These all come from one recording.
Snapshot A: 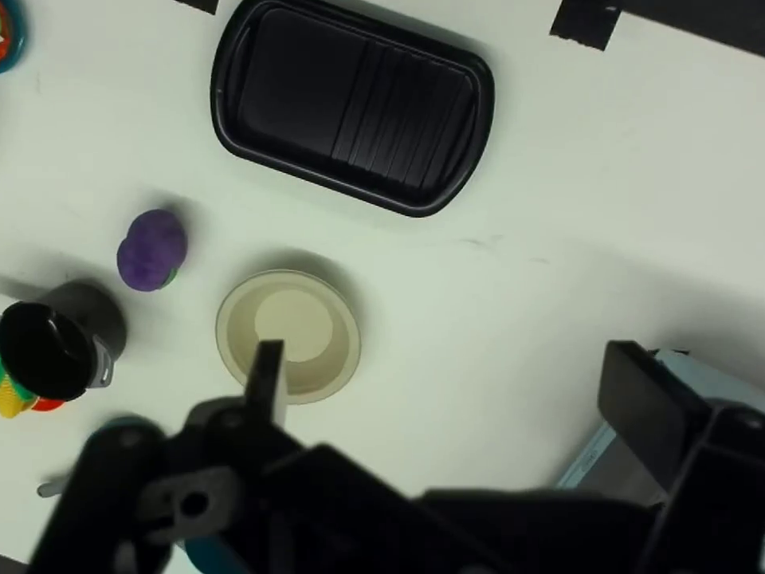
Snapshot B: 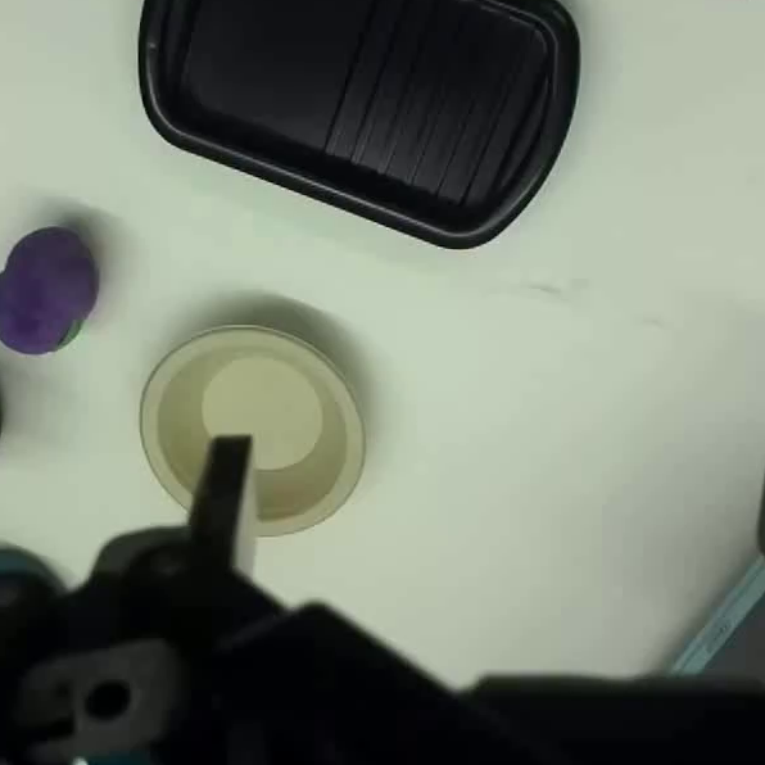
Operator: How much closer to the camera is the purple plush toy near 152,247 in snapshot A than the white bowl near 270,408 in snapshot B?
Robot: 0.097 meters
